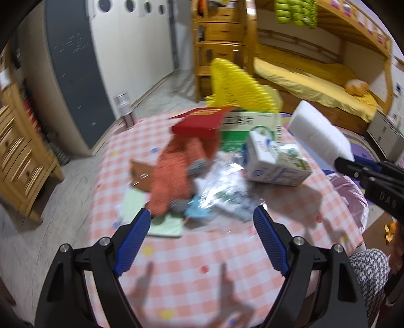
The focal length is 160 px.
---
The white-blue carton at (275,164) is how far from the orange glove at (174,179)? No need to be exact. 130 mm
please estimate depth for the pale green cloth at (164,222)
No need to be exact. 193 mm
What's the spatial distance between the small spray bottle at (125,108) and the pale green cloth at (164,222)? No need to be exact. 292 mm
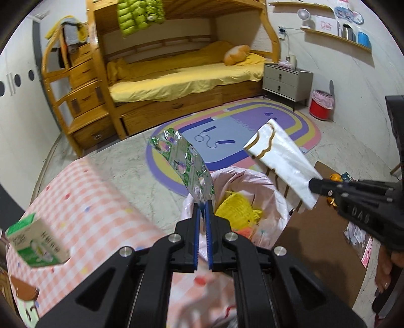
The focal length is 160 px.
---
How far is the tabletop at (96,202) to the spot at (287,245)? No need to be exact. 383 mm
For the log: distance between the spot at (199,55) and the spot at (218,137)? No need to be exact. 1798 mm
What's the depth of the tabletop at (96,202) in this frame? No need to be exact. 229 mm
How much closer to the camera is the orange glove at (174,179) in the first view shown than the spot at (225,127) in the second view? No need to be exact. 947 mm
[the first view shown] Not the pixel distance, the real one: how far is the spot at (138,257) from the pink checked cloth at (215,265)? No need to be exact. 99 mm
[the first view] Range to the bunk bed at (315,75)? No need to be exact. 1340 mm
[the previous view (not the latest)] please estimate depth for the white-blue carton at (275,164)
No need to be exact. 182 mm
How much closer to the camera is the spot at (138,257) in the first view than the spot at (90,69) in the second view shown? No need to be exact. 949 mm
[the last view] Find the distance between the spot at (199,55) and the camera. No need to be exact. 1924 mm
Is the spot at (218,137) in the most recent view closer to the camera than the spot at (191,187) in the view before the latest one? no
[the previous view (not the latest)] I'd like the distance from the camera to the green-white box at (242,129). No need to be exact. 244 mm
